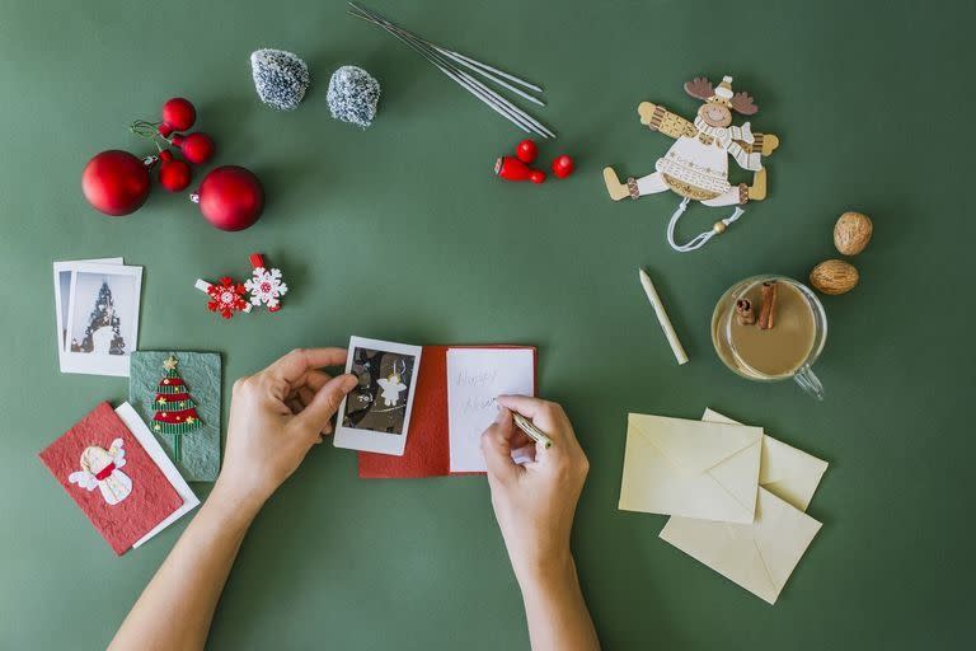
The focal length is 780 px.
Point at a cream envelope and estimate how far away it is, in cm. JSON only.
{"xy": [749, 544], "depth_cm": 61.5}
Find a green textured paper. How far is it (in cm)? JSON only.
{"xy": [201, 394], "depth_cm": 61.4}
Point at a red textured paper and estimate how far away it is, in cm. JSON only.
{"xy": [425, 425], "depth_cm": 61.5}
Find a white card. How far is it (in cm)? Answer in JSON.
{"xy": [162, 464], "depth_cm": 61.5}
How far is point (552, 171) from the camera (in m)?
0.62
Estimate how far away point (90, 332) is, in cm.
61.5
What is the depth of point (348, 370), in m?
0.61
